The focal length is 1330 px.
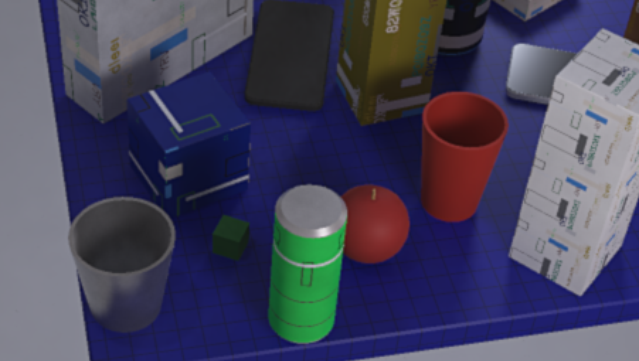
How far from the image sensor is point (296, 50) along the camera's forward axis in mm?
1300

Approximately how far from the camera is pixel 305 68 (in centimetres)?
128.2

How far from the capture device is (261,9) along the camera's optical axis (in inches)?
52.80

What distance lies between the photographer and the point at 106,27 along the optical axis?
3.770ft

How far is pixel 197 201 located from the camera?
1.147m

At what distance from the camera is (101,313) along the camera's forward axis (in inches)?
40.89

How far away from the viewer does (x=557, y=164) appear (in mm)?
1045

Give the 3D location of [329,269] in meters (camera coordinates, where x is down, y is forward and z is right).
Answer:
(0.067, 0.999, 0.007)

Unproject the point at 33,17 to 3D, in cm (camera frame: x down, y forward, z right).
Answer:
(-33.8, 273.7, -59.3)

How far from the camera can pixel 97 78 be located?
118.5 cm

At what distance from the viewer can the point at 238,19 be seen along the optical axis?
1292mm
